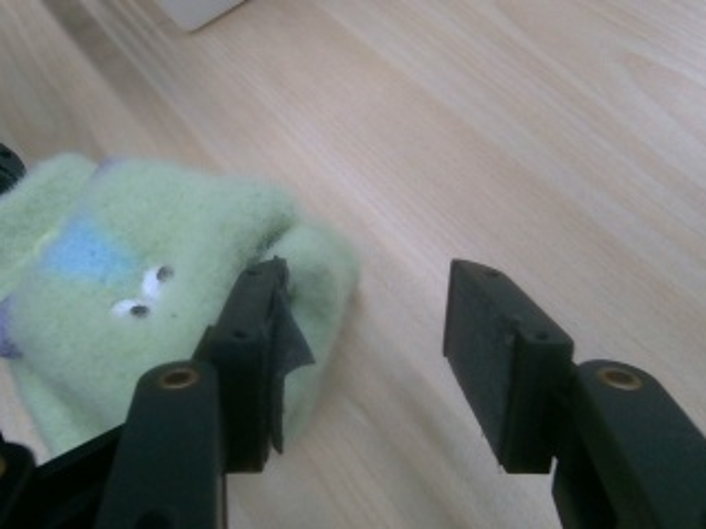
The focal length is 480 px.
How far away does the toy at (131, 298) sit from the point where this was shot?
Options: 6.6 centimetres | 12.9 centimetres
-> 12.9 centimetres
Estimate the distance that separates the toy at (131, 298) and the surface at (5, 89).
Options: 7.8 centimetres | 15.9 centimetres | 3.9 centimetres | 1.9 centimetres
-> 15.9 centimetres
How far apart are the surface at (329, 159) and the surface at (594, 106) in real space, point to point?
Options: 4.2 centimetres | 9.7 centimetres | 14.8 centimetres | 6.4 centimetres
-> 9.7 centimetres
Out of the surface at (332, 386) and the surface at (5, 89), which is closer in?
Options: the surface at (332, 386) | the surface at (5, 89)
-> the surface at (332, 386)
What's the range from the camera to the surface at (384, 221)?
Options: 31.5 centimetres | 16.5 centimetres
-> 16.5 centimetres
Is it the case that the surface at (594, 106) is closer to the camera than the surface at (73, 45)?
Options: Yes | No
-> Yes
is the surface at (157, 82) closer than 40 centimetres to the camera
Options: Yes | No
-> Yes
